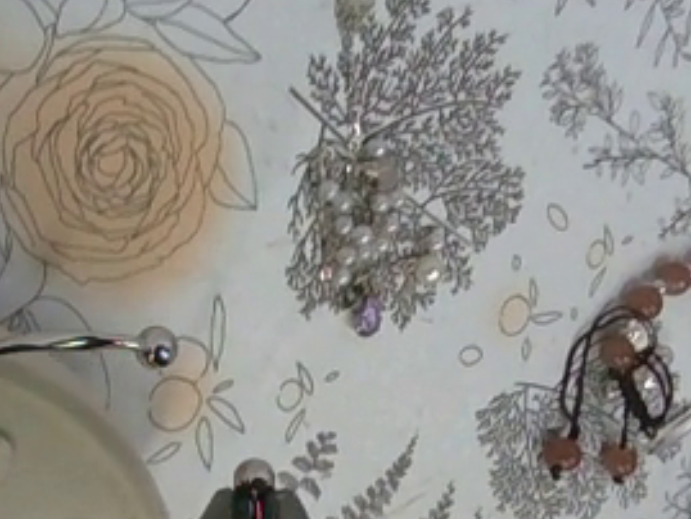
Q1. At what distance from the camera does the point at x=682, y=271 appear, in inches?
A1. It's 9.5 inches away.

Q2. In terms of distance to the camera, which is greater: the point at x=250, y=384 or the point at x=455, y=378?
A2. The point at x=455, y=378 is further.

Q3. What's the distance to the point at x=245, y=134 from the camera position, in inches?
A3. Estimated at 6.8 inches.

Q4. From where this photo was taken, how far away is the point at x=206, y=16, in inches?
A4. 6.5 inches or so.

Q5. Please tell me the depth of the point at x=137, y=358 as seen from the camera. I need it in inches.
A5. 6.7 inches from the camera.

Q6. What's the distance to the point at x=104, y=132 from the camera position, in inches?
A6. It's 6.3 inches away.

